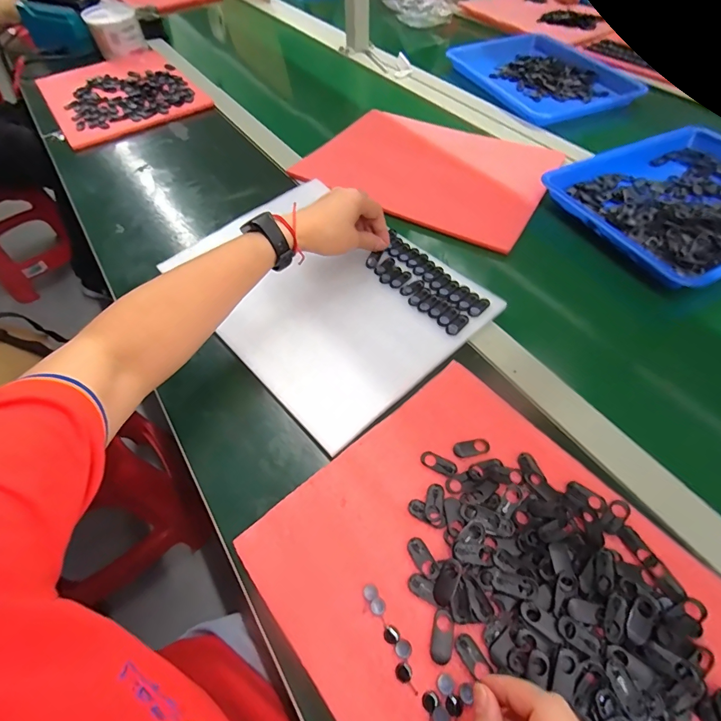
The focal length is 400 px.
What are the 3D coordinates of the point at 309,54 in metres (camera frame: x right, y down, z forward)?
(-0.171, -1.026, 1.347)

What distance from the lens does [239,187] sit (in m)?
0.624

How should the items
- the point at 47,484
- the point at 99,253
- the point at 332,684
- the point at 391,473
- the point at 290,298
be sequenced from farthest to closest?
the point at 99,253 > the point at 290,298 > the point at 391,473 > the point at 332,684 > the point at 47,484

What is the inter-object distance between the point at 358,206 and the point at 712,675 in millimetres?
467

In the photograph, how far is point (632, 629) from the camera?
270mm

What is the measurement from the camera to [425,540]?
1.035 feet

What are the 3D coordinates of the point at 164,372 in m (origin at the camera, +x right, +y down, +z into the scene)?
(-0.173, 0.010, 0.354)

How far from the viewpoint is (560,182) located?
1.890 feet

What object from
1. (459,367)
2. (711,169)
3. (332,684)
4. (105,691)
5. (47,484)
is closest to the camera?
(105,691)

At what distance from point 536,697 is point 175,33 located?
2.342m

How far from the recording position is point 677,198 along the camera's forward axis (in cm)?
56.0

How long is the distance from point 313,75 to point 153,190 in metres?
1.131

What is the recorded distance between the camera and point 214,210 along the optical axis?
1.948 feet

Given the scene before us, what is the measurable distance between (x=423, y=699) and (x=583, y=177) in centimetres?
65.6

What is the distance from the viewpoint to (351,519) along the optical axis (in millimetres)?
328

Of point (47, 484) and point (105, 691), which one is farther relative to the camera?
point (47, 484)

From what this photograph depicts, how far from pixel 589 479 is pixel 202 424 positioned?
35.4 centimetres

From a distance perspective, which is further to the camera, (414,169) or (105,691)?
(414,169)

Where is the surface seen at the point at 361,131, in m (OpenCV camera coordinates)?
(0.001, -0.387, 0.679)

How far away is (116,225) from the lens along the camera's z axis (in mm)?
574

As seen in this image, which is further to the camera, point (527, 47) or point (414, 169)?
point (527, 47)

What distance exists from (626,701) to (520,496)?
5.23 inches

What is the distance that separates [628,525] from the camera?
0.317m
